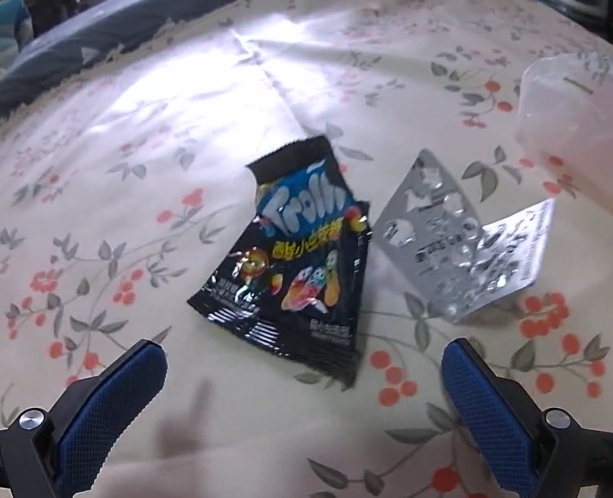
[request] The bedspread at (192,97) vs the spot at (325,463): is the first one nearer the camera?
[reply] Nope.
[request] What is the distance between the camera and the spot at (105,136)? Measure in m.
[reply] Its depth is about 0.29 meters.
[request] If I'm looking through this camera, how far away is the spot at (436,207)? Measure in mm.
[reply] 140 millimeters from the camera.
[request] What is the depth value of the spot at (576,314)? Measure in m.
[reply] It's roughly 0.12 meters from the lens.
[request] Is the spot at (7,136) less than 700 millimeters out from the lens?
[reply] Yep.
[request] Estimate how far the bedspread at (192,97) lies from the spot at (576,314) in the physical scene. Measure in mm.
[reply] About 335 millimeters apart.
